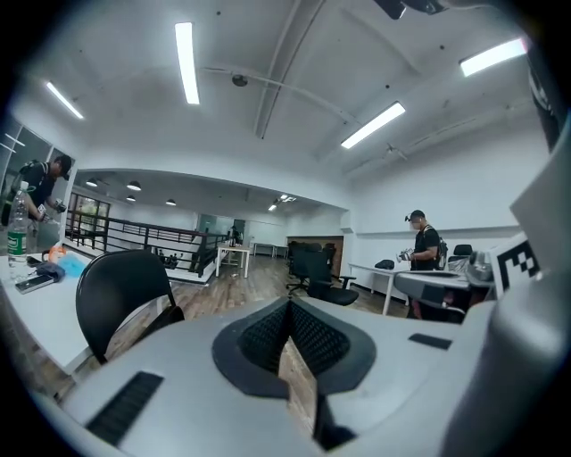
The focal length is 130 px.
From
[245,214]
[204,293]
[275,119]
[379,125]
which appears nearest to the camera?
[379,125]

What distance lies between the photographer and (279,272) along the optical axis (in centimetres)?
454.9

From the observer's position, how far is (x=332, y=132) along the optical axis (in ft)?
8.371

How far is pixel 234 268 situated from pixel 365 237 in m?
4.088

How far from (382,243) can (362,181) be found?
6.141 ft

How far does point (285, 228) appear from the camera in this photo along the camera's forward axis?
236.51 inches

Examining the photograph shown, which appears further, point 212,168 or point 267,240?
point 267,240

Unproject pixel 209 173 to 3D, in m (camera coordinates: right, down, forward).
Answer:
(-1.720, -1.253, 2.577)

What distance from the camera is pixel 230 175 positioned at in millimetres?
2730

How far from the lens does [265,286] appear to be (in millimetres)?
2977

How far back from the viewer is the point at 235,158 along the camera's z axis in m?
2.763

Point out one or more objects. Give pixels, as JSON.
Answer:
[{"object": "chair", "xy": [122, 290]}]

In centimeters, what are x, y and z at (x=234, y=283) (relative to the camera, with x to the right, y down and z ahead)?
(-122.6, 119.9, 284.6)

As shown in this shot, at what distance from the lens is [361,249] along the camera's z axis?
3444 millimetres

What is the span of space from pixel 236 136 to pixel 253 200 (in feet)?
9.450

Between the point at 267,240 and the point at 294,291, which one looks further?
the point at 267,240

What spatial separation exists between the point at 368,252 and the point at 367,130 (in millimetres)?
2803

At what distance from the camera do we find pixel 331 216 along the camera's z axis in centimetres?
487.0
